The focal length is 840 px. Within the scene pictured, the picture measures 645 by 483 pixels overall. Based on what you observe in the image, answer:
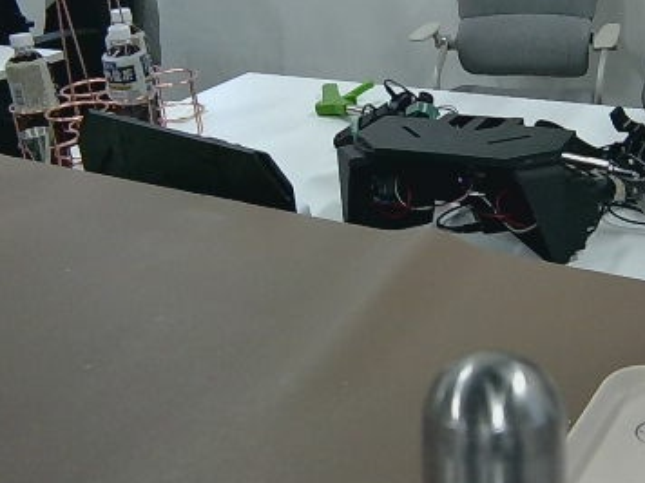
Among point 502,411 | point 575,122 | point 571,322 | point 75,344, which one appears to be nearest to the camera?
point 502,411

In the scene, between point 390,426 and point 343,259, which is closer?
point 390,426

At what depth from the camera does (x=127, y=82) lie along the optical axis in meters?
1.253

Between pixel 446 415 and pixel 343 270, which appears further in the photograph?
pixel 343 270

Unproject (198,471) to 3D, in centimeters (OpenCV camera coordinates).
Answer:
(-7.4, 14.0, 54.0)

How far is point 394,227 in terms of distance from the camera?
1.016 m

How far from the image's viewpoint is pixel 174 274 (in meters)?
0.775

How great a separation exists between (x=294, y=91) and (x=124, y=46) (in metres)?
0.414

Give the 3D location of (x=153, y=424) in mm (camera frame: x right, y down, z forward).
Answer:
(-111, 121, 589)

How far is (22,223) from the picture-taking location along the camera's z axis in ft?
3.031

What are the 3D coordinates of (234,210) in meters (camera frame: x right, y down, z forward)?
(-0.090, -0.033, 0.884)

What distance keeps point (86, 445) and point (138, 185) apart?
17.71 inches

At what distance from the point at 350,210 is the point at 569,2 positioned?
5.585 ft

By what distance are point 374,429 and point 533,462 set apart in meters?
0.435

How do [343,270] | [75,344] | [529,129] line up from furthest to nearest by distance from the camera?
[529,129] → [343,270] → [75,344]

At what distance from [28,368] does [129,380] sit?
0.089 m

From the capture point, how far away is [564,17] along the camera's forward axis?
2.401 meters

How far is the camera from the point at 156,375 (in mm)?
638

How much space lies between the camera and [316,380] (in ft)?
1.983

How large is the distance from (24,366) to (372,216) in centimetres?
45.1

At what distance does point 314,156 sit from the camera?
1.272m

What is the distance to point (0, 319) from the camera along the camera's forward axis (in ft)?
2.441
